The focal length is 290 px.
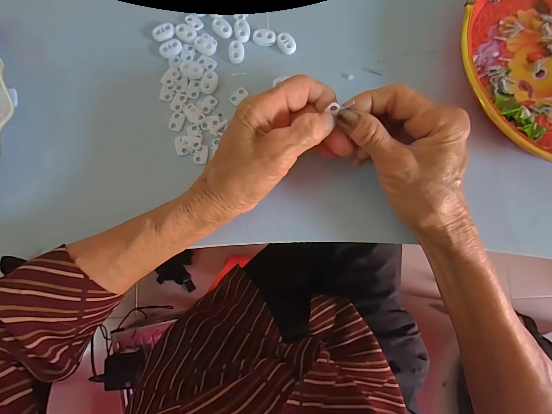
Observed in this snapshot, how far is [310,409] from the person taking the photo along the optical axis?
10.24 inches

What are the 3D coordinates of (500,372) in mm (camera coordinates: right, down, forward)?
(167, 123, 213)

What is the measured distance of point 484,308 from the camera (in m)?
0.21

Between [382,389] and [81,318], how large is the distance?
1.052ft

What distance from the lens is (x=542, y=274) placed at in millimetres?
1146

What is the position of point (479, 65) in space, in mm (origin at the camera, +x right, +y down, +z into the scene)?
(186, -129, 262)

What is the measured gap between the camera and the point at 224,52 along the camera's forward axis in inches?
10.88

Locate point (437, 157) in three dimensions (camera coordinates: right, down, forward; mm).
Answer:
(108, -33, 192)

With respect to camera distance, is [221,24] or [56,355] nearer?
[56,355]

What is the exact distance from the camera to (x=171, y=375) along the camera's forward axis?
32.4cm

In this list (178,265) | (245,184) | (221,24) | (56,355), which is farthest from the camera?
(178,265)

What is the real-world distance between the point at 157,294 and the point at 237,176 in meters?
0.93

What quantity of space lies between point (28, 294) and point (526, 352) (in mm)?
361

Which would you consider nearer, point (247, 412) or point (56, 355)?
point (56, 355)

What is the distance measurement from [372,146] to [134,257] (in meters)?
0.19

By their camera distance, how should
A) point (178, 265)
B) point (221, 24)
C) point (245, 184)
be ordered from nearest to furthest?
point (245, 184)
point (221, 24)
point (178, 265)

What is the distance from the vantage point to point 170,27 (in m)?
0.28

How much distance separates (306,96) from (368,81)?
0.311ft

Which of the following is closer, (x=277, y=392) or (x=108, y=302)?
(x=108, y=302)

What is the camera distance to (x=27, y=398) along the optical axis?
201 mm

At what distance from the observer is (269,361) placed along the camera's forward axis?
291 mm

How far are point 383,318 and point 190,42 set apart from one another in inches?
15.08

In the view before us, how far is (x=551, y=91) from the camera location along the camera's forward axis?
0.26 metres
